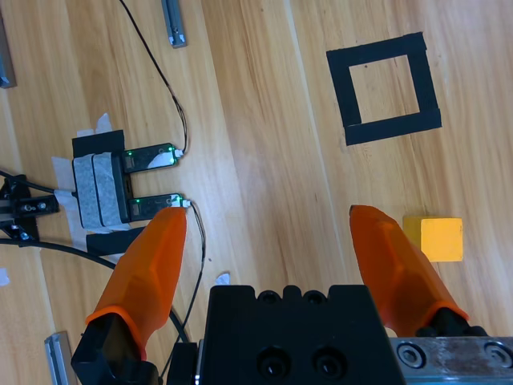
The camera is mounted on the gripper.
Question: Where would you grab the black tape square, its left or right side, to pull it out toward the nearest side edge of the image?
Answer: right

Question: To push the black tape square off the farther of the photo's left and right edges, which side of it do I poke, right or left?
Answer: right

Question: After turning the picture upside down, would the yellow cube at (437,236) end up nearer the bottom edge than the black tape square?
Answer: no

